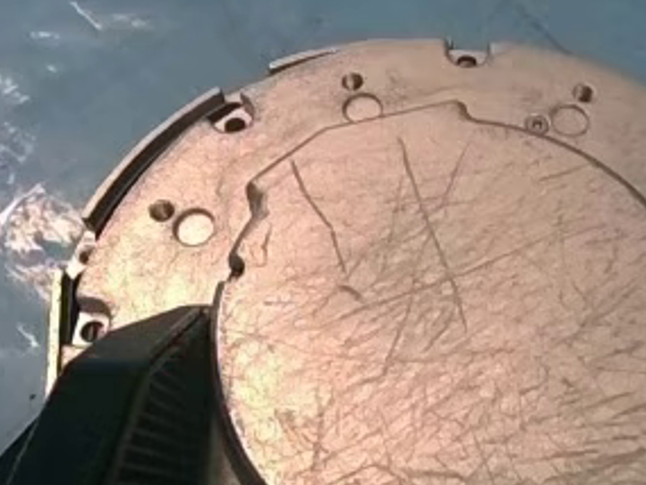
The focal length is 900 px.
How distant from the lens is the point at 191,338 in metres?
0.094

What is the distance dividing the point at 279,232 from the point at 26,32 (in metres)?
0.127

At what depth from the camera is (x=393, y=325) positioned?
0.098 m

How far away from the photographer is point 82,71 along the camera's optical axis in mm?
202

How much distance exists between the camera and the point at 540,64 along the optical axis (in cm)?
12.3

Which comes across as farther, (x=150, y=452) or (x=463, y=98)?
(x=463, y=98)

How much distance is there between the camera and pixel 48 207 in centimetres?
18.6

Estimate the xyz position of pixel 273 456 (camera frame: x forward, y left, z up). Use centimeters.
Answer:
(9.2, 0.5, -2.2)

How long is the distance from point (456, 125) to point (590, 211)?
0.065ft

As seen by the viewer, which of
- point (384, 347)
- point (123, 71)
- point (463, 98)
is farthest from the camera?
point (123, 71)

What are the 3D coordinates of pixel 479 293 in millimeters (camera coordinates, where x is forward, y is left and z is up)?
(99, -17, -6)

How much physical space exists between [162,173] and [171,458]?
0.045 metres

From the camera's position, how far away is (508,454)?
9.2cm

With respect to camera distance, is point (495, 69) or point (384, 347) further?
point (495, 69)

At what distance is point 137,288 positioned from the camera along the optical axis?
108mm

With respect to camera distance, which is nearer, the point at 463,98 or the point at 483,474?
the point at 483,474

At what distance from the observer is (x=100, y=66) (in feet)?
0.664

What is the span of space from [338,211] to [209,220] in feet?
0.056

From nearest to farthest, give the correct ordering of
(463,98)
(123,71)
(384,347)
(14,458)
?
(14,458), (384,347), (463,98), (123,71)

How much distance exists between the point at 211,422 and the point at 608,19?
0.476ft

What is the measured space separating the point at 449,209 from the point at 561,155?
0.016 meters

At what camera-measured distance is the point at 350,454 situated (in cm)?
9.2

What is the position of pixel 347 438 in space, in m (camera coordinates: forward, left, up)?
(0.093, -0.003, -0.020)
